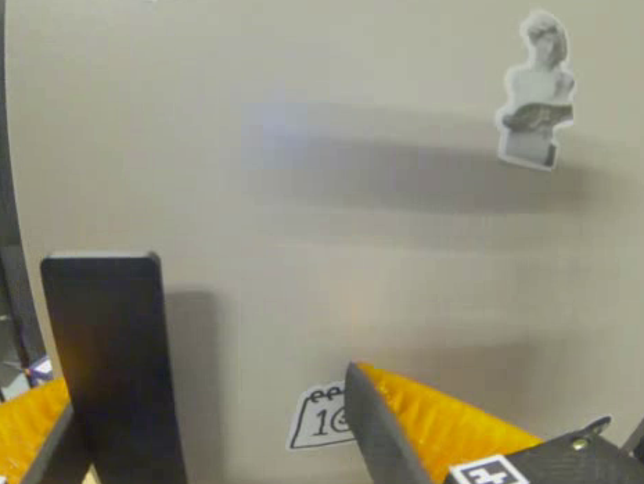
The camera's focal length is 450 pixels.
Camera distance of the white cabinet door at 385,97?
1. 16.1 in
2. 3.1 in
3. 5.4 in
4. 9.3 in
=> 3.
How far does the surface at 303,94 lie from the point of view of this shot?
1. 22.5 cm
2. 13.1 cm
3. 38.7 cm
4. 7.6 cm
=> 2.
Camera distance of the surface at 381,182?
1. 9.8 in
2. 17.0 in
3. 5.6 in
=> 3.
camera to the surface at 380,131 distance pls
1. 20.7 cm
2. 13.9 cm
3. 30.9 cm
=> 2.
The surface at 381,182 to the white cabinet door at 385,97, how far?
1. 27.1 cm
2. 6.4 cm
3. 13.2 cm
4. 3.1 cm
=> 4.
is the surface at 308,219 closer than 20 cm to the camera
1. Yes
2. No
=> 1.
